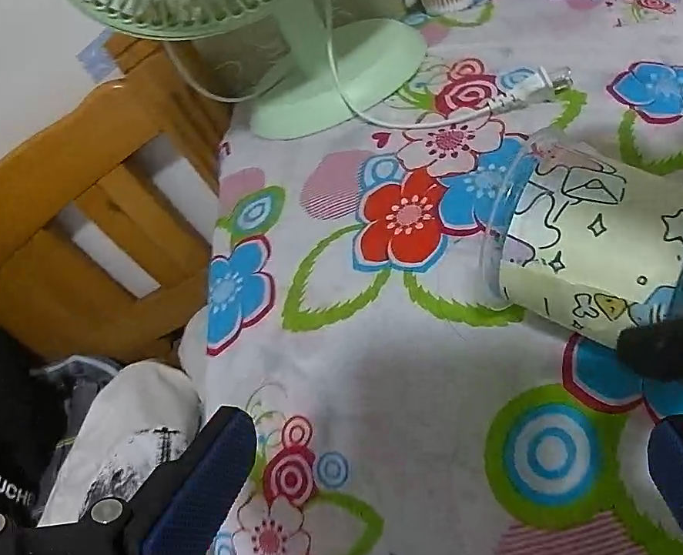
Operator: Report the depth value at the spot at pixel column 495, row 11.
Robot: 37.9 cm
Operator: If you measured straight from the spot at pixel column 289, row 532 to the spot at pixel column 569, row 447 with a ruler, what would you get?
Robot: 12.1 cm
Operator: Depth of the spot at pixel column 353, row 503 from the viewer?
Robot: 18.0 cm
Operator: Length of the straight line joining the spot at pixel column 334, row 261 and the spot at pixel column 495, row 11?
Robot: 30.2 cm
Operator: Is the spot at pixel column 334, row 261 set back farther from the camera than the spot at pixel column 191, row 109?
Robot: no
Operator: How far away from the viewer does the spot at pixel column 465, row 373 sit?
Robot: 19.1 cm
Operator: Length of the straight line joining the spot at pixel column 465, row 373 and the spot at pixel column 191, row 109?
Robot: 40.6 cm
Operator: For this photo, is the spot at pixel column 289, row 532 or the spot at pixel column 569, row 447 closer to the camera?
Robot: the spot at pixel column 569, row 447
